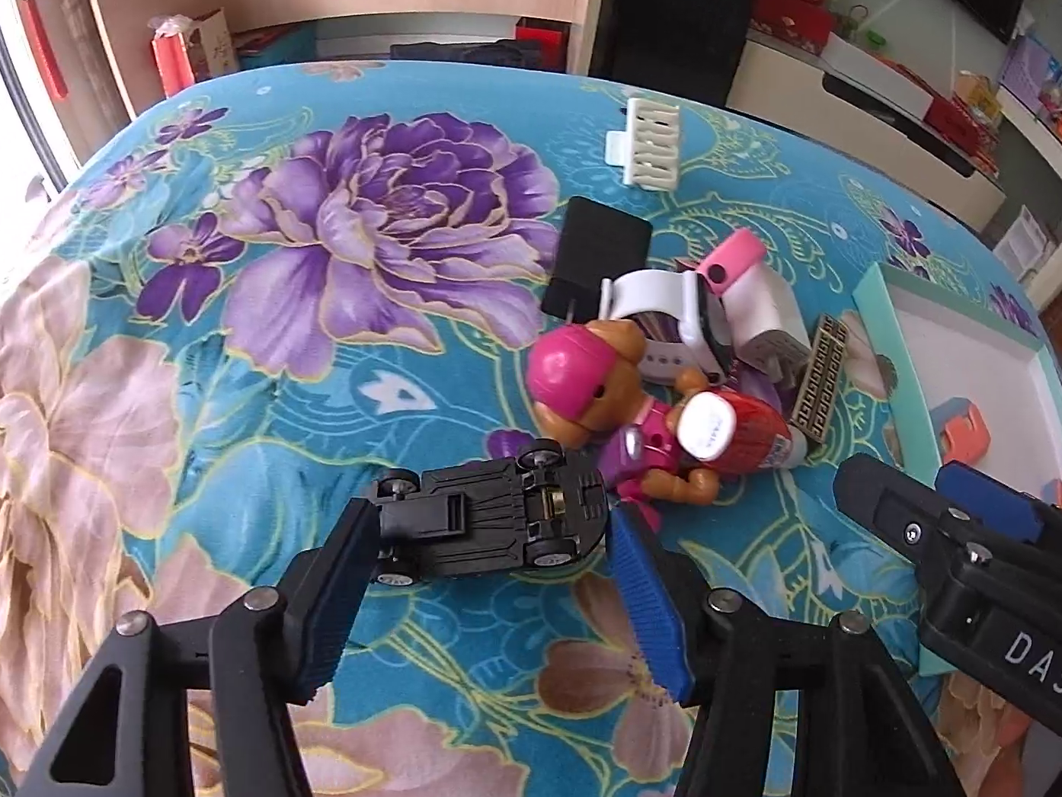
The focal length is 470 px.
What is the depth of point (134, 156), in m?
0.27
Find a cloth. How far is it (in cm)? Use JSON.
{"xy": [283, 292], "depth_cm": 20.0}
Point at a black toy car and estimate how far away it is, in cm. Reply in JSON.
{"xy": [538, 505], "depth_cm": 11.6}
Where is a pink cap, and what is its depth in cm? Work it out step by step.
Pixel: (571, 360)
Edge pixels: (544, 404), (588, 330)
Size in pixels = √((588 − 544)² + (404 − 330)²) = 86 px
Actual size ≈ 2.8 cm
Depth = focal length × actual size ÷ size in pixels = 470 × 2.8 ÷ 86 = 15.3 cm
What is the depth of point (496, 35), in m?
1.22
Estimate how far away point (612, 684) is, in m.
0.13
